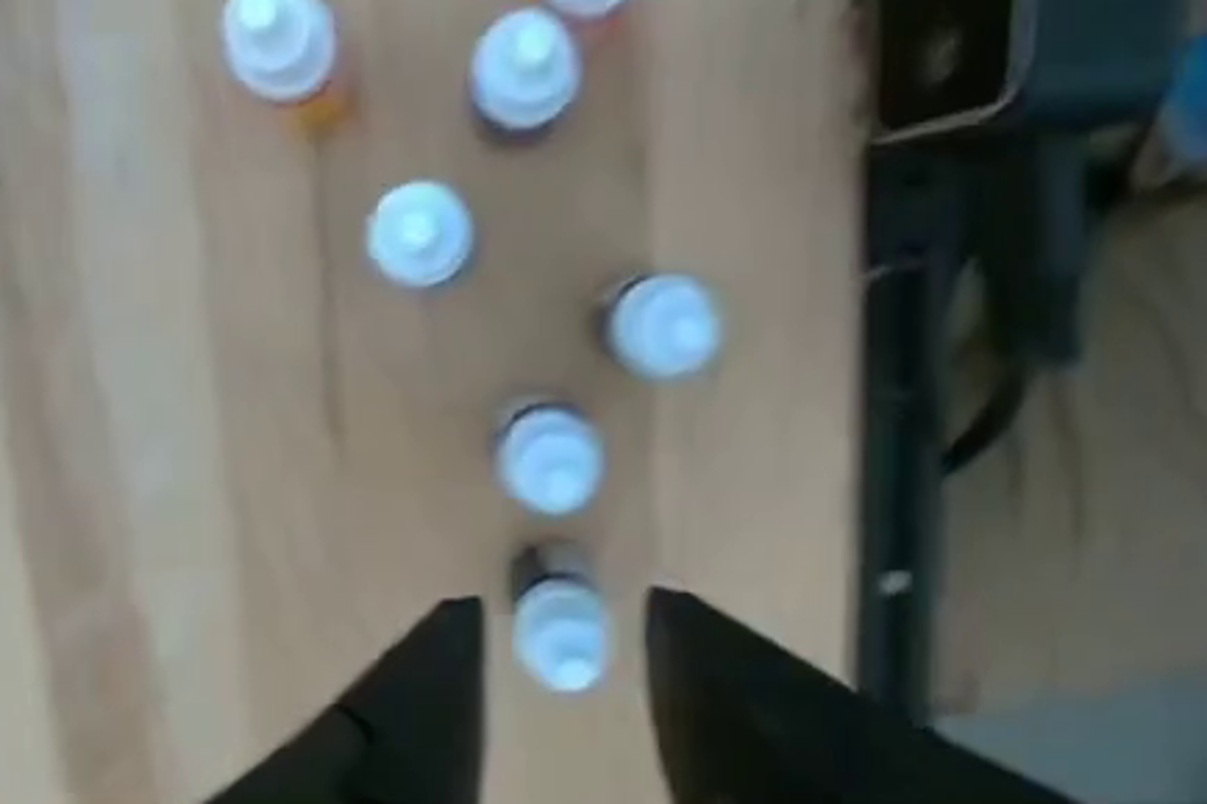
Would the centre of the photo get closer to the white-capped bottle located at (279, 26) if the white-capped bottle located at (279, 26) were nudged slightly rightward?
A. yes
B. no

A.

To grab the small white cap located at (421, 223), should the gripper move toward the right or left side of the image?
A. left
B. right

A.

